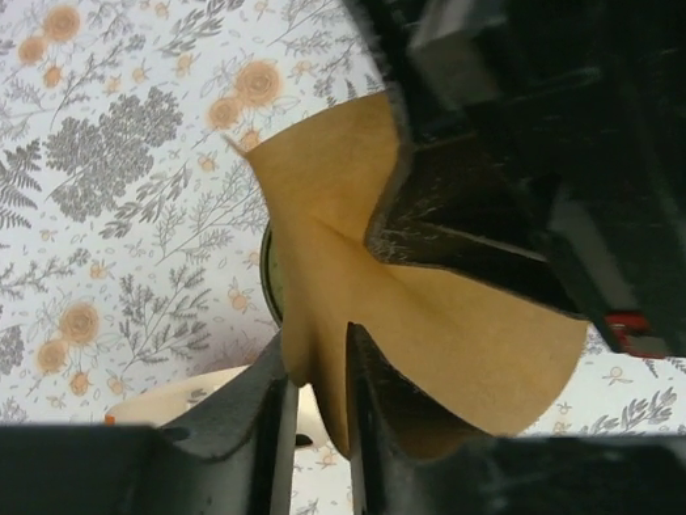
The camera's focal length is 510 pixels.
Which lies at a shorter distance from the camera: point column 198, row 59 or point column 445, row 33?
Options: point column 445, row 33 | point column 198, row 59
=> point column 445, row 33
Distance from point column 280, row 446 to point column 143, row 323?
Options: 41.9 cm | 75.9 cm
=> 41.9 cm
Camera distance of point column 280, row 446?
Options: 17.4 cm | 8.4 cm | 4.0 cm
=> 8.4 cm
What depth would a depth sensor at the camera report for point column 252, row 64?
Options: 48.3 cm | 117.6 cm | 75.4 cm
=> 48.3 cm
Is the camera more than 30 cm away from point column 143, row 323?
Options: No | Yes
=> Yes
